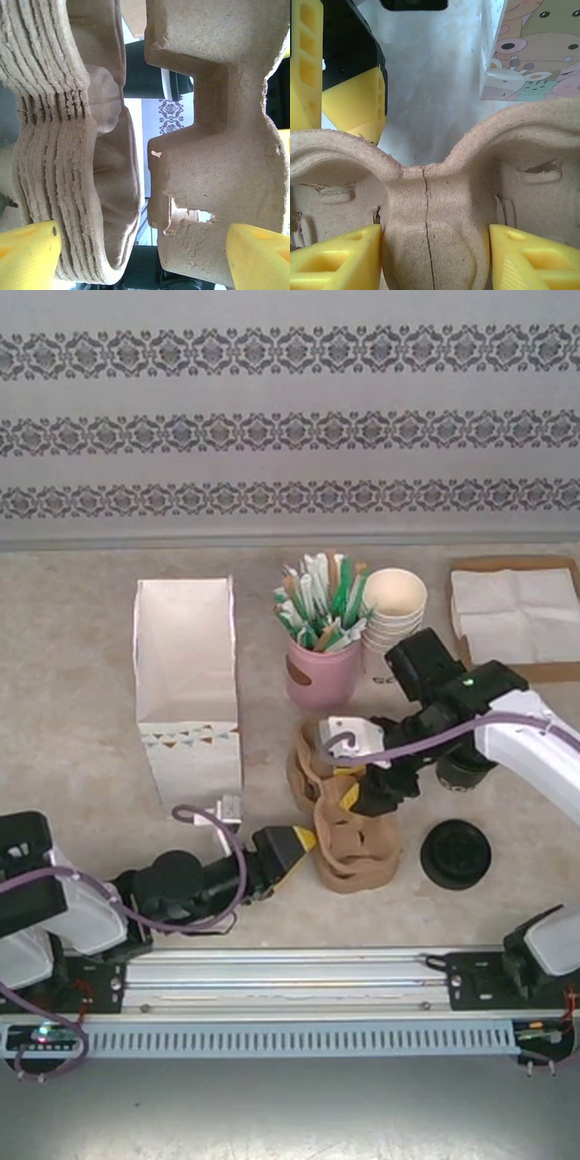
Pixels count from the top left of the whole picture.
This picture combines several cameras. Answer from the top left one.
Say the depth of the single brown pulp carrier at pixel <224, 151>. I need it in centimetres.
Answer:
9.6 cm
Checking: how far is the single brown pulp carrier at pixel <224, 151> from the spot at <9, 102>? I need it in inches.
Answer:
5.8 in
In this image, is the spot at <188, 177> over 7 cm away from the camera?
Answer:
Yes
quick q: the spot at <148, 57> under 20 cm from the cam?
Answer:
Yes
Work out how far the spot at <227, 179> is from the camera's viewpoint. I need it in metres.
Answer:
0.095 m
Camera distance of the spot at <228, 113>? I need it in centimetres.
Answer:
9.8 cm
